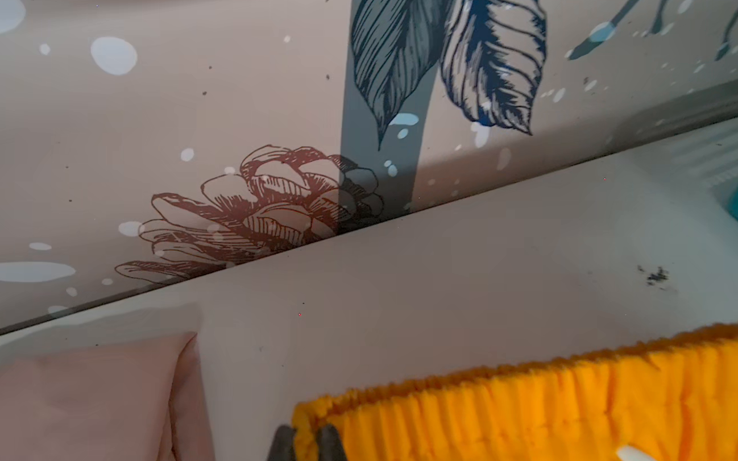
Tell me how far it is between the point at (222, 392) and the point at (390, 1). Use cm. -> 30.0 centimeters
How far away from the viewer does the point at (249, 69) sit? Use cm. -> 24.9 centimeters
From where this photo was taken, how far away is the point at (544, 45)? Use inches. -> 14.4 inches
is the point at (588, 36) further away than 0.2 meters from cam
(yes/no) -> yes
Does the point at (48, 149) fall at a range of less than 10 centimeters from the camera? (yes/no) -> no
